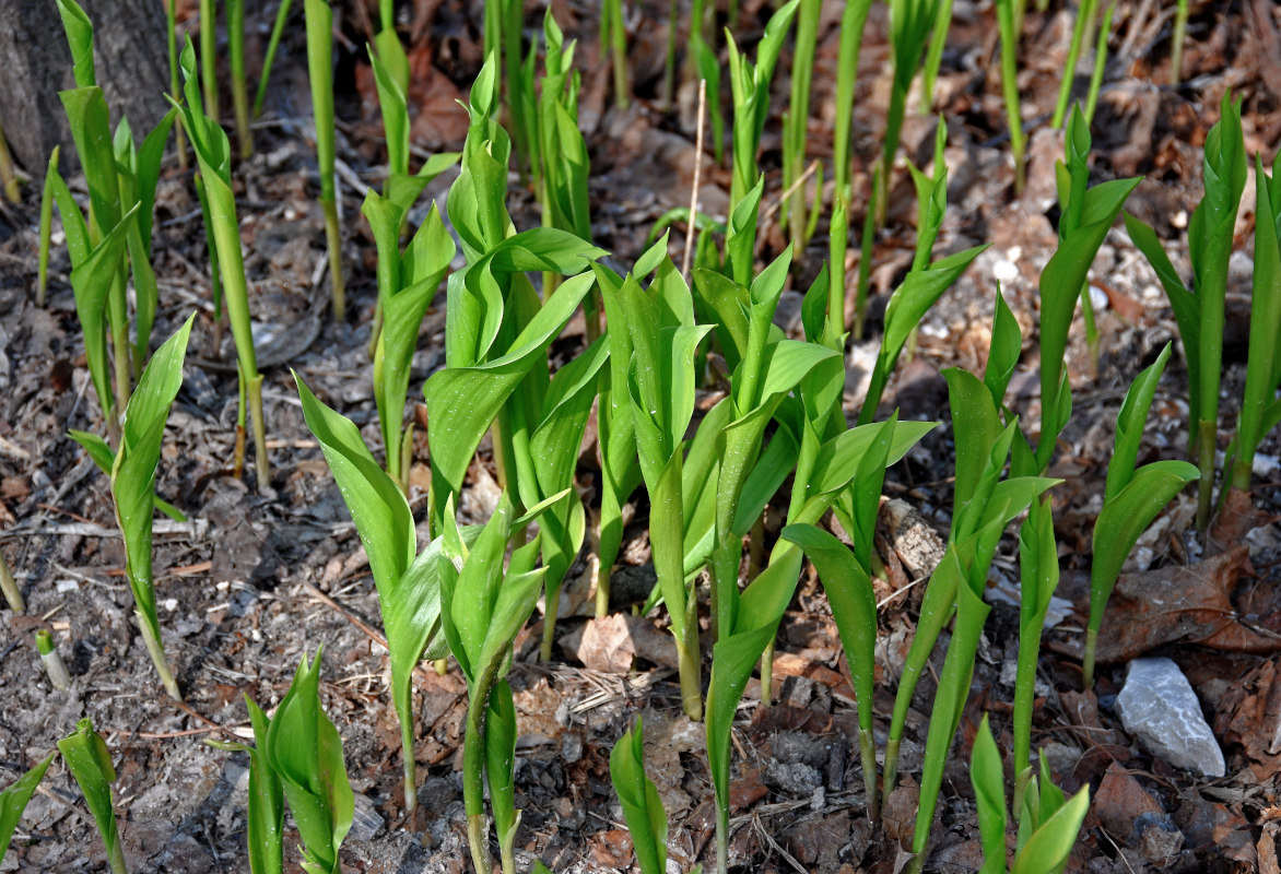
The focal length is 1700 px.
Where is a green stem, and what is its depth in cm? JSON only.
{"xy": [335, 259], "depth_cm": 74.9}
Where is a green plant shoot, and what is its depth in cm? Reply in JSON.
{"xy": [230, 258], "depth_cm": 61.5}
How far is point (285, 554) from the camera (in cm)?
66.2
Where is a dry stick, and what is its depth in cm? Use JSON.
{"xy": [695, 179], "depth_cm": 64.5}
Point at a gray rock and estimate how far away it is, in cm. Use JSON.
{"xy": [1168, 717], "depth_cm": 59.7}
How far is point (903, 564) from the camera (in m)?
0.639
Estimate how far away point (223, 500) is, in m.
0.674
